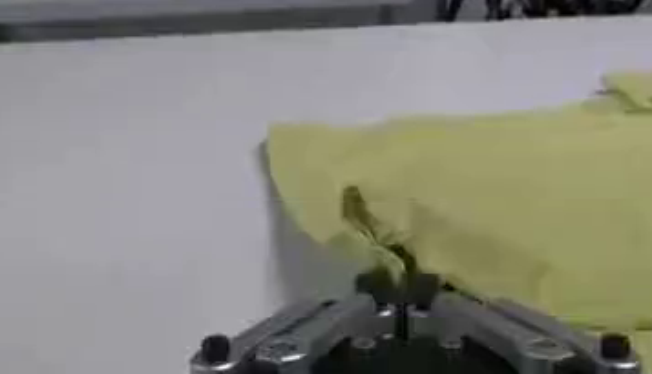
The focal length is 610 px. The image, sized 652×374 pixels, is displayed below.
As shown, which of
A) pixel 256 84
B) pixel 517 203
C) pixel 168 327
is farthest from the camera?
pixel 256 84

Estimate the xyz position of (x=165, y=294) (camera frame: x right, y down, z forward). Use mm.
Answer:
(-79, 53, 310)

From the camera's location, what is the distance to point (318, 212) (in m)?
0.35

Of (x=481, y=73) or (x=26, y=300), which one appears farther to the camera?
(x=481, y=73)

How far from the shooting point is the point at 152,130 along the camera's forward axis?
0.47m

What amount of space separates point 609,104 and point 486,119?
4.64 inches

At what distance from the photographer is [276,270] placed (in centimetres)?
32.3

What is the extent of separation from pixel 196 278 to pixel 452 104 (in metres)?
0.27

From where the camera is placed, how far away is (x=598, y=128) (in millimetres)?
429

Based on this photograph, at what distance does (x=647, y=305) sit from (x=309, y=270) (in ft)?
0.53

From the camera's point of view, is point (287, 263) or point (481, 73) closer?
point (287, 263)

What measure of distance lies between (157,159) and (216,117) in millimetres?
74

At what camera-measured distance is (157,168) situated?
0.42 m

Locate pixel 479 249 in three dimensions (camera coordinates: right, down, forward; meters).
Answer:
(0.077, 0.031, 0.302)

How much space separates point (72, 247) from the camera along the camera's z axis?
346 millimetres

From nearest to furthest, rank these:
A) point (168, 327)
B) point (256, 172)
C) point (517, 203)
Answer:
point (168, 327) < point (517, 203) < point (256, 172)

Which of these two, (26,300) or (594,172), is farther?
(594,172)

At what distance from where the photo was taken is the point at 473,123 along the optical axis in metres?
0.43

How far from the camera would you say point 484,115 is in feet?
1.51

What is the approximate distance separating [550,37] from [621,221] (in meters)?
0.37

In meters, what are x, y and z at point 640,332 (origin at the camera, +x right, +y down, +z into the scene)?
(0.137, 0.063, 0.260)

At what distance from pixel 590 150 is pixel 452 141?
0.308ft

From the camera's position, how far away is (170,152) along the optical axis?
1.433ft
